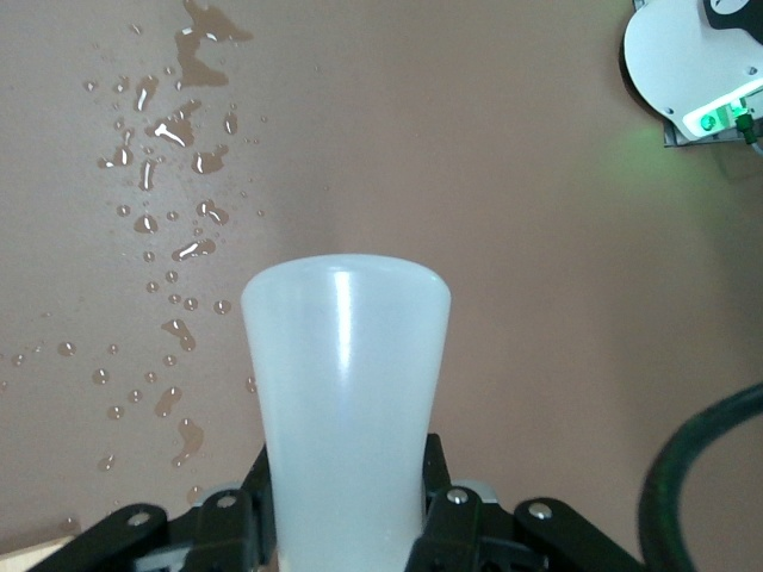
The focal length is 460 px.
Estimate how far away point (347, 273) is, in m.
0.124
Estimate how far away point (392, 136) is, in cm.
43.1
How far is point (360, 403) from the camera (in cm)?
12.1
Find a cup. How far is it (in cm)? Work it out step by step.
Pixel: (346, 328)
Edge pixels: (261, 412), (429, 412)
Apparent size = 429 − 261 = 168 px
True size ≈ 4.8 cm
Distance = focal length × true size / apparent size = 460 × 4.8 / 168 = 13.1 cm
